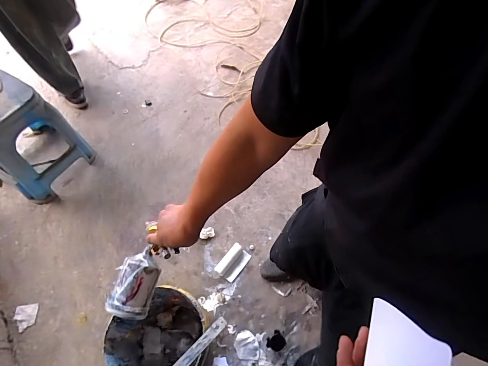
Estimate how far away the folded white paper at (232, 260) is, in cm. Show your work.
Edge pixels: (244, 248), (220, 277)
Actual size ≈ 17.0 cm
Size in the image = √((244 − 220)² + (277 − 248)²) = 38 px
Focal length ≈ 310 px
Distance = focal length × actual size ÷ size in the image = 310 × 17.0 ÷ 38 = 138.7 cm
